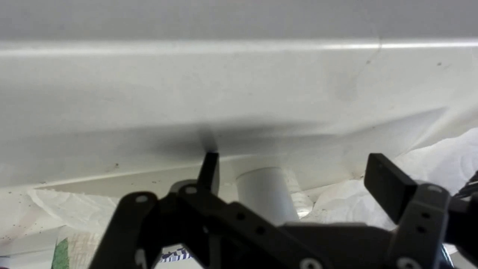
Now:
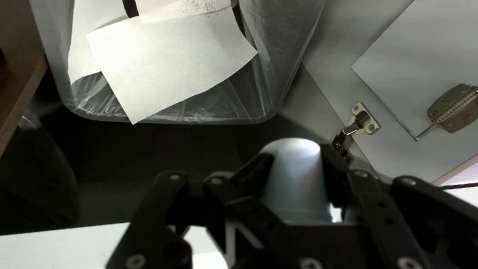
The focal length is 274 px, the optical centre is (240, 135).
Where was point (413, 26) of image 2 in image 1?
out of view
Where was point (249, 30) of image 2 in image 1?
out of view
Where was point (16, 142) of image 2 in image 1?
out of view
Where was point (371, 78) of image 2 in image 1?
out of view
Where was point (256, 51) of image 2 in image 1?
out of view
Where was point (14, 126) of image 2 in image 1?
out of view
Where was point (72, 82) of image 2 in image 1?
out of view
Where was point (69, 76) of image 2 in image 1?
out of view
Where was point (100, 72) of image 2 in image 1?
out of view
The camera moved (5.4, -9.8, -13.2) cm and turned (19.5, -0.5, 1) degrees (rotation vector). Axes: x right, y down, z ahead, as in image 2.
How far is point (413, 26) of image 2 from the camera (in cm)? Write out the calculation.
Same point in image 1: out of view, so can't triangulate
Depth: about 36.5 cm
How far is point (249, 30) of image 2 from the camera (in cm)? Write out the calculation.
Same point in image 1: out of view, so can't triangulate
Depth: about 52.4 cm
